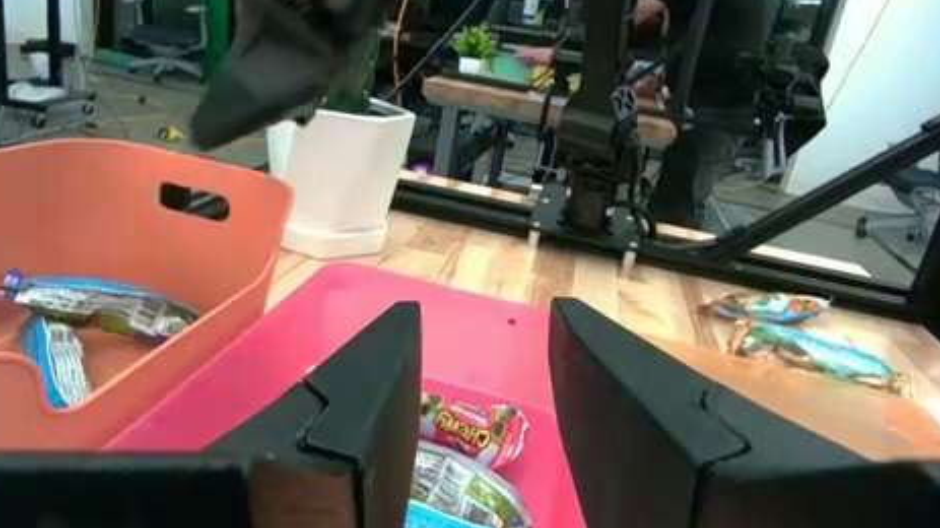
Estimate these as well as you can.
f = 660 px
how far do the fingers have to go forward to get to the pink tray at pixel (482,332)
In inches, please. Answer in JSON.
=> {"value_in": 12}
vertical offset, wrist-cam image, gripper line to the pink tray at pixel (482,332)
In inches, please. Answer in JSON. Count down as positive.
=> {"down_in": 7}
